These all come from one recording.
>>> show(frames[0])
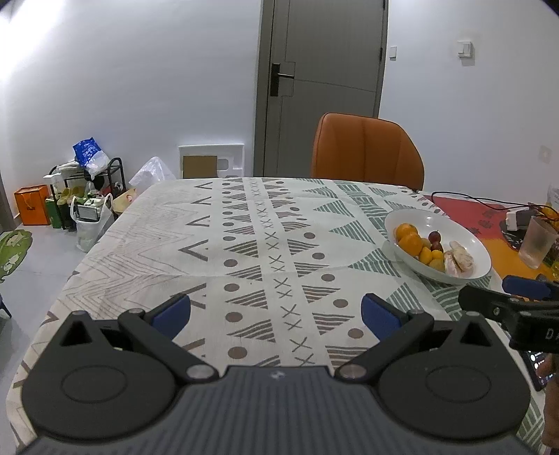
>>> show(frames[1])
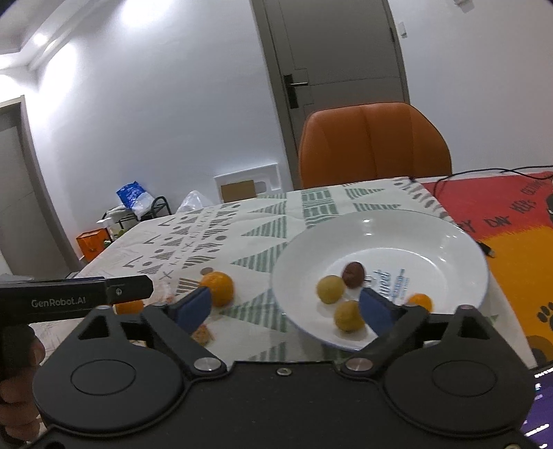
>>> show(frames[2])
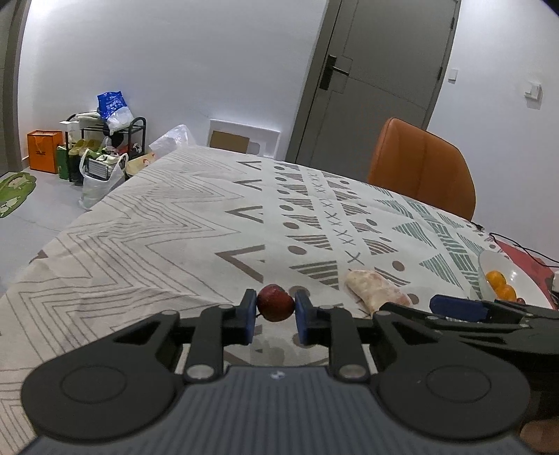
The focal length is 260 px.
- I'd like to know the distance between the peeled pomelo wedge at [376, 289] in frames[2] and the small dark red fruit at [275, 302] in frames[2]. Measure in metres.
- Around 0.13 meters, point to point.
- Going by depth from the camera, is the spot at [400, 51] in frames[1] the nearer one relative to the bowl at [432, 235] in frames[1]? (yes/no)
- No
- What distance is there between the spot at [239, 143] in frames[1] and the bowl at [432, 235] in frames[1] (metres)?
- Straight line: 1.61 meters.
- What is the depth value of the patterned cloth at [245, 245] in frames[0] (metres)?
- The patterned cloth at [245, 245] in frames[0] sits about 0.38 meters away.
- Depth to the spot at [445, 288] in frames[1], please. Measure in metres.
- Its depth is about 0.20 meters.
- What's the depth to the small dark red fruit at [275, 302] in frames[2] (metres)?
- Around 0.13 meters.
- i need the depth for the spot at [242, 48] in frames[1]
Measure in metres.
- It's roughly 1.41 meters from the lens.
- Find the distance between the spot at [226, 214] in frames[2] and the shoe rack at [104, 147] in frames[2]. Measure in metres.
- Straight line: 1.64 meters.
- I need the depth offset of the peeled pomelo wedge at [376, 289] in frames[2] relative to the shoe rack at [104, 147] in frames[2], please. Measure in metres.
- I'd say -1.16 meters.
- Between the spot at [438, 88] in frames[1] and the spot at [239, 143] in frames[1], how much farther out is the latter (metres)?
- About 0.70 meters.
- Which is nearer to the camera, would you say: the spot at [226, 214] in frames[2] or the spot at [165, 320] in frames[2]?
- The nearer one is the spot at [165, 320] in frames[2].
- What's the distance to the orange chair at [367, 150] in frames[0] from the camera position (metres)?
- Roughly 0.90 meters.
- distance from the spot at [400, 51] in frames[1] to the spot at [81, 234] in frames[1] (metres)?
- Straight line: 3.23 meters.
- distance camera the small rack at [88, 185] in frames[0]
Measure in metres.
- It's 1.53 meters away.
